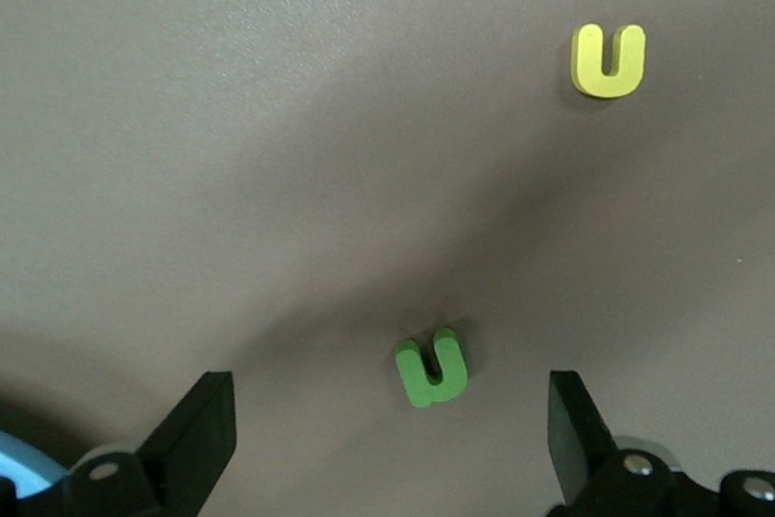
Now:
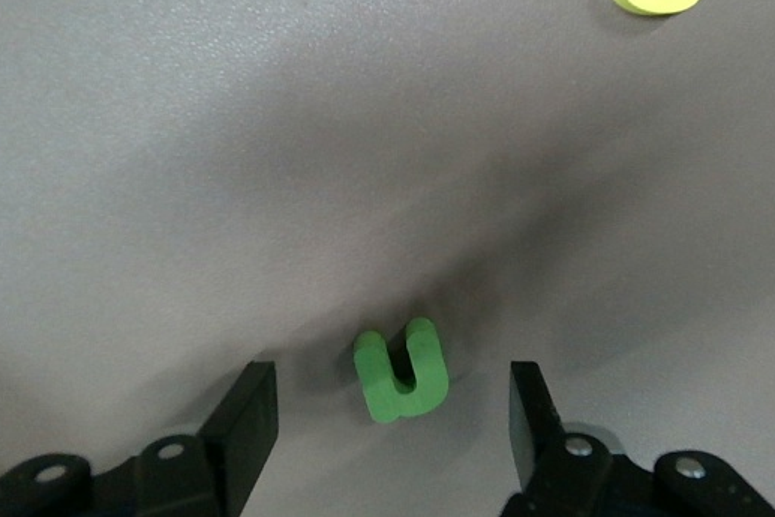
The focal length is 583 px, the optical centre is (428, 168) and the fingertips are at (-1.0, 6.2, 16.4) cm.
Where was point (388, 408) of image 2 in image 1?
[423, 396]
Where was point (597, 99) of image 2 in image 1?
[568, 154]
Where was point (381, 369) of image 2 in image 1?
[416, 367]
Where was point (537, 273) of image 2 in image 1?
[531, 289]
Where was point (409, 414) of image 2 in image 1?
[439, 400]
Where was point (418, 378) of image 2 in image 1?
[445, 373]
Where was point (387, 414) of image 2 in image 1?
[422, 401]
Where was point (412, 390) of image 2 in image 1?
[440, 382]
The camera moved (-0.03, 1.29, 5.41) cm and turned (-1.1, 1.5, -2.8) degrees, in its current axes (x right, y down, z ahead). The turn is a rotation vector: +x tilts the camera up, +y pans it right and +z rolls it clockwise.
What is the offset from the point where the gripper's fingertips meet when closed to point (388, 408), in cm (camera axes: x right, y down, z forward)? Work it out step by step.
Match in image 1: (423, 396)
Lens distortion: small
Without the rotation = (423, 396) rotated by (1.1, -1.5, 2.8) degrees = (397, 382)
Parallax in y = 382 - 408 = -26 px
Pixels from centre = 382 - 168 = 214 px
Depth = (focal length * move down - pixels from centre * move ahead) / parallax = (583 * 1.29 - 214 * 5.41) / (-26) = (752.07 - 1157.74) / (-26) = -405.67 / (-26) = 15.6 cm
Right of the camera = (x - centre x) * depth / focal length = (388 - 428) * 15.6 / 583 = -1.1 cm
Down from the camera = (y - centre y) * depth / focal length = (408 - 168) * 15.6 / 583 = 6.4 cm
Offset = (right, down, depth) - fingertips = (-1.1, 6.4, 15.6) - (-1.0, 6.2, 16.4) = (-0.1, 0.2, -0.8) cm
Between the fingers? yes
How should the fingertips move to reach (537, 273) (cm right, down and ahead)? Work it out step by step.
Match in image 1: (531, 289)
Lens distortion: small
Without the rotation = (531, 289) rotated by (1.1, -1.5, 2.8) degrees = (509, 281)
Parallax in x = 509 - 537 = -28 px
Pixels from centre = 509 - 428 = 81 px
Depth = (focal length * move right - pixels from centre * move ahead) / parallax = (583 * (-0.03) - 81 * 5.41) / (-28) = (-17.49 - 438.21) / (-28) = -455.7 / (-28) = 16.3 cm
Right of the camera = (x - centre x) * depth / focal length = (537 - 428) * 16.3 / 583 = 3.0 cm
Down from the camera = (y - centre y) * depth / focal length = (273 - 168) * 16.3 / 583 = 2.9 cm
Offset = (right, down, depth) - fingertips = (3.0, 2.9, 16.3) - (-1.0, 6.2, 16.4) = (4.0, -3.3, -0.1) cm
Between the fingers? no
